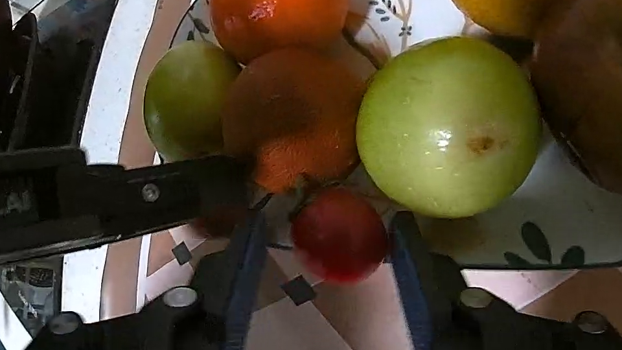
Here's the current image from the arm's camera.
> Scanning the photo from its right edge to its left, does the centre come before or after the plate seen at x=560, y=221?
after
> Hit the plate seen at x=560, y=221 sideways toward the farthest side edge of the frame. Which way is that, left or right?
left
